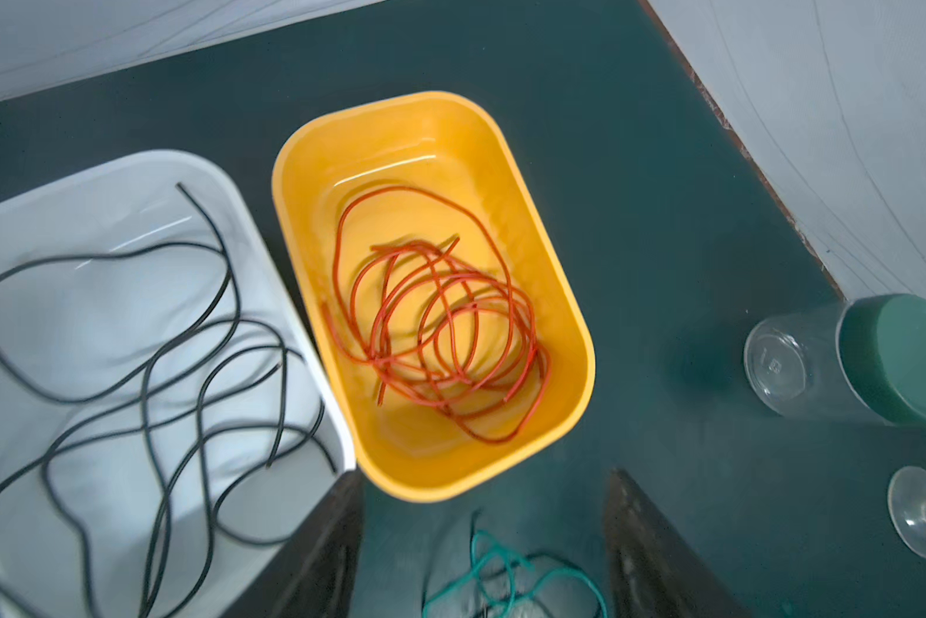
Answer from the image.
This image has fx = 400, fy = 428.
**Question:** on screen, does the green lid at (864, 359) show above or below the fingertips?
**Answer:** In the image, the green lid at (864, 359) is above the fingertips.

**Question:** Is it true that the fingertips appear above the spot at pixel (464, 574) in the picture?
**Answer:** Yes.

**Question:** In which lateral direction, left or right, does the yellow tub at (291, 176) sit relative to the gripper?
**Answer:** Left, no doubt.

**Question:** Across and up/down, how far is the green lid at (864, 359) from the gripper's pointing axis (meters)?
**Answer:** Shift 0.253 meters right and 0.075 meters down.

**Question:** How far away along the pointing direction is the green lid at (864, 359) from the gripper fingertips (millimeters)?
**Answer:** Approximately 141 millimeters.

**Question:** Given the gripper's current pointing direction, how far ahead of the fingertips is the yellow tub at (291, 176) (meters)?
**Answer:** I'd say 0.206 meters.

